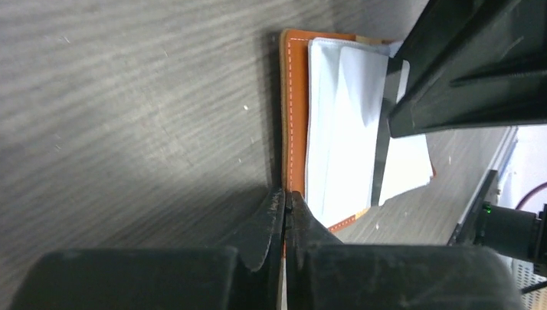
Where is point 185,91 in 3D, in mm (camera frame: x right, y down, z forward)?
(-30, -22, 114)

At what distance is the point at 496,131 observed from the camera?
49.7cm

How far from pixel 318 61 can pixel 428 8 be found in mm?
77

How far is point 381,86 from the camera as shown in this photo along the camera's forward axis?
0.178 meters

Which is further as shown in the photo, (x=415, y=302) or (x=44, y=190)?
(x=44, y=190)

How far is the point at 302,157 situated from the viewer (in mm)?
152

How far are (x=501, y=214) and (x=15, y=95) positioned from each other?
0.494 m

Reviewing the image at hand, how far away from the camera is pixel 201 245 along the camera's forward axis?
0.126 m

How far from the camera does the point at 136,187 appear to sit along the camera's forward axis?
0.347ft

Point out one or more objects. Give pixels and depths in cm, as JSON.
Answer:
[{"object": "dark strip", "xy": [383, 161], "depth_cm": 19.1}]

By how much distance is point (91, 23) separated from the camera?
92 mm

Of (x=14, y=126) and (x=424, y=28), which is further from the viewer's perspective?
(x=424, y=28)

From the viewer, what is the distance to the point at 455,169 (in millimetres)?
357

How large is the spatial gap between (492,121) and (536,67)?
2.8cm

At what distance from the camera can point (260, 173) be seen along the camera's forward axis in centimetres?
14.3

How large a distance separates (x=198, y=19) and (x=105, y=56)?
0.113 feet

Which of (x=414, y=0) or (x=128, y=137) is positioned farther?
(x=414, y=0)

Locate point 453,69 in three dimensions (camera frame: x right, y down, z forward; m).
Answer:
(0.080, -0.038, 0.143)
